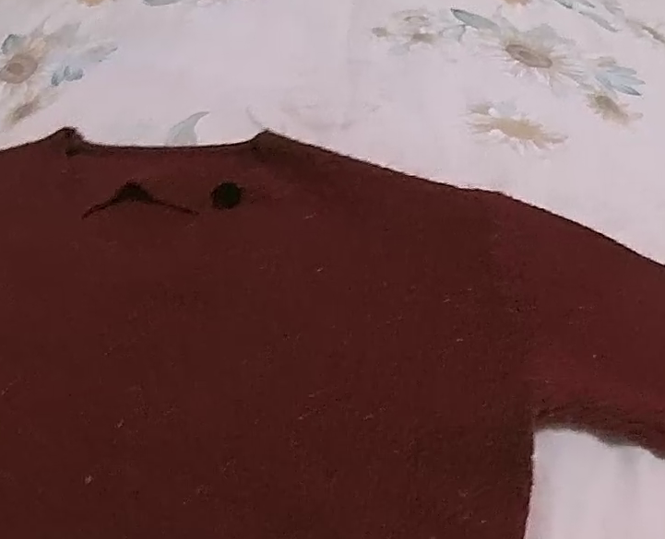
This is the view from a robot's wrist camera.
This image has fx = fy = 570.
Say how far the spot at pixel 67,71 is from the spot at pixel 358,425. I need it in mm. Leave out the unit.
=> 495
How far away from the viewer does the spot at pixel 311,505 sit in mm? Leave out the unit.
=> 258
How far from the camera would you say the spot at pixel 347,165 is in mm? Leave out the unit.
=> 403
